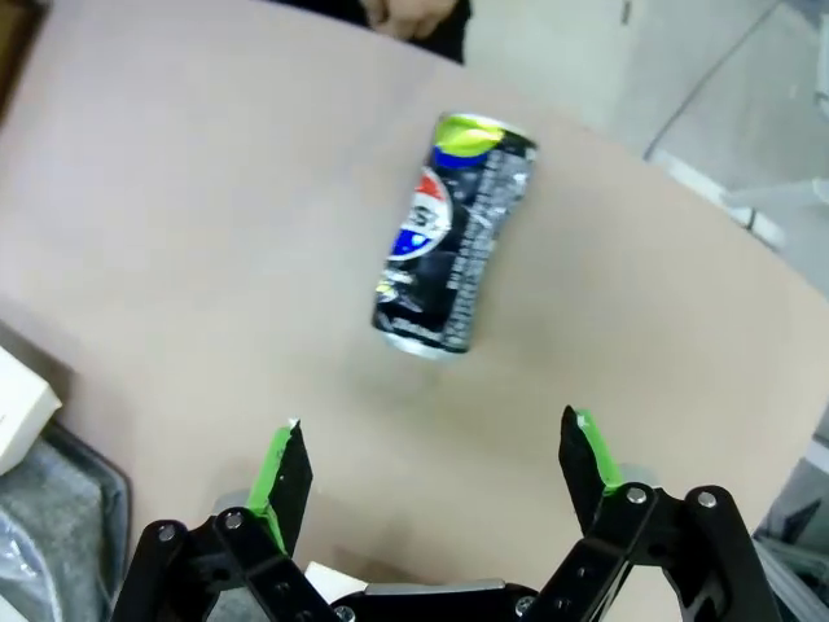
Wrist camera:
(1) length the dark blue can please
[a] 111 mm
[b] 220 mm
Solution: [a] 111 mm
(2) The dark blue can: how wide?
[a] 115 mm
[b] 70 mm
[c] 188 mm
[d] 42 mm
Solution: [d] 42 mm
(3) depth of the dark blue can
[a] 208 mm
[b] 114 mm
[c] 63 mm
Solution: [a] 208 mm
